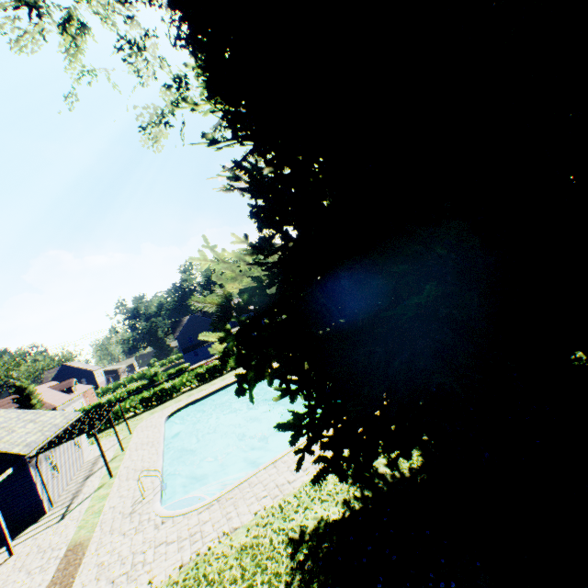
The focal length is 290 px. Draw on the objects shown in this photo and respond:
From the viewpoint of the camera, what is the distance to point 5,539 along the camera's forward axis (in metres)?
12.9

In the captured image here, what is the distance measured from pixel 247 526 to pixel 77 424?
18.6 metres

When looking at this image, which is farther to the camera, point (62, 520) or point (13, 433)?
point (13, 433)

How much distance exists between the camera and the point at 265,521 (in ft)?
29.7

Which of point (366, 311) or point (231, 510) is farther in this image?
point (231, 510)

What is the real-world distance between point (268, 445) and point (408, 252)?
57.3 ft

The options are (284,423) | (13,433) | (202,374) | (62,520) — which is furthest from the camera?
(202,374)

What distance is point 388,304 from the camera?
652 cm

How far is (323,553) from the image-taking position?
23.5ft

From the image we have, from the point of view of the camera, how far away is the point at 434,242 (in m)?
3.76

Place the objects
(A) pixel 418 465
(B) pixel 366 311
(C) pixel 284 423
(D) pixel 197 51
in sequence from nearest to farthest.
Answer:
(C) pixel 284 423
(B) pixel 366 311
(D) pixel 197 51
(A) pixel 418 465

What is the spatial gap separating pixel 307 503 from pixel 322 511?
0.68 meters

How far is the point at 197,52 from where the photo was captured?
7266 millimetres

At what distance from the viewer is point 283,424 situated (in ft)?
18.2

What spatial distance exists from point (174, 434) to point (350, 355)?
1064 inches

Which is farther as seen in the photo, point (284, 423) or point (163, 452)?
point (163, 452)

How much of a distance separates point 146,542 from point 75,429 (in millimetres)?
13463

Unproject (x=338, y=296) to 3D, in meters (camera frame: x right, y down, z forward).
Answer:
(1.06, 0.05, 6.99)

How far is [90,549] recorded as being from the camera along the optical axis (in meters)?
11.1

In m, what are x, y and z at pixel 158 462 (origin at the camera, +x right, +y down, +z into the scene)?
(-7.79, 9.69, 16.91)

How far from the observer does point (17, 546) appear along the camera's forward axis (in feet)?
44.7

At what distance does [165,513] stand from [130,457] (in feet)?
34.7

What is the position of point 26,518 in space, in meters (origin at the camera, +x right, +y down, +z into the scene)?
(-14.23, 11.94, 15.62)
